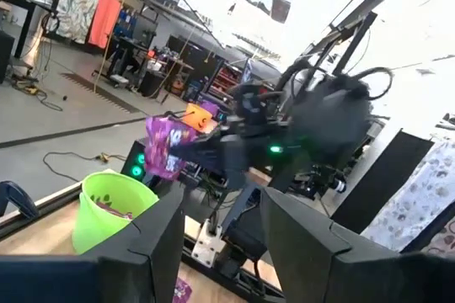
Sighting down the gripper, is the purple packet near (x=170, y=133) within 4.5 centimeters of that line? Return JSON.
Answer: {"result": false}
Tell me the distance from the camera to the purple packet near (x=170, y=133). In centimetres, please. Return JSON.
Answer: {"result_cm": 36.7}
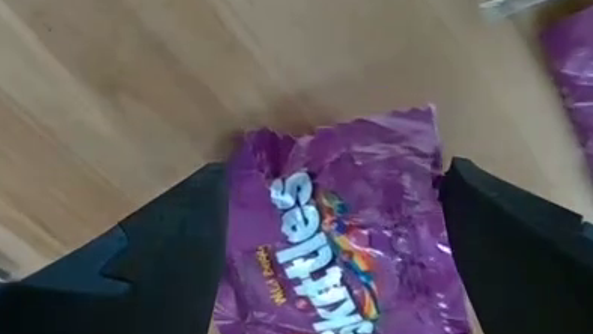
Sighting down the gripper, is the magenta-purple candy packet near (x=340, y=288) within 1.7 centimeters of that line? Return JSON.
Answer: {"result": false}
Tell me the distance from the camera to the magenta-purple candy packet near (x=340, y=288). In centimetres, please. Return JSON.
Answer: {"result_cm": 12.2}
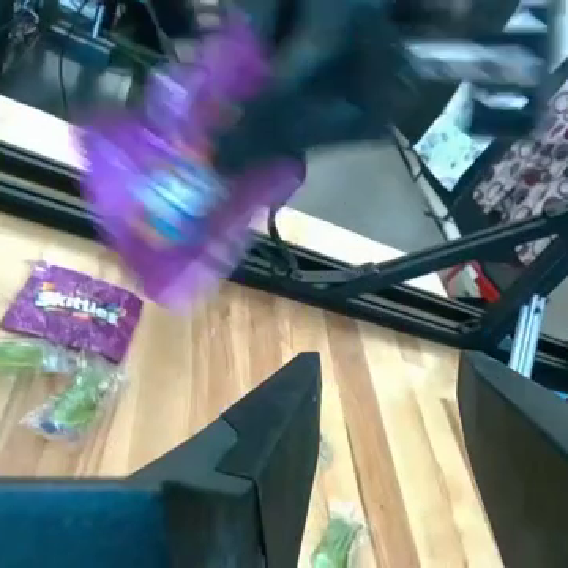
Sighting down the gripper, is the purple packet near (x=175, y=198) within 3 centimeters of that line? Return JSON.
Answer: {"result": false}
Tell me the distance from the camera to the magenta-purple candy packet near (x=73, y=310). In centimetres, please. Return JSON.
Answer: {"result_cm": 38.1}
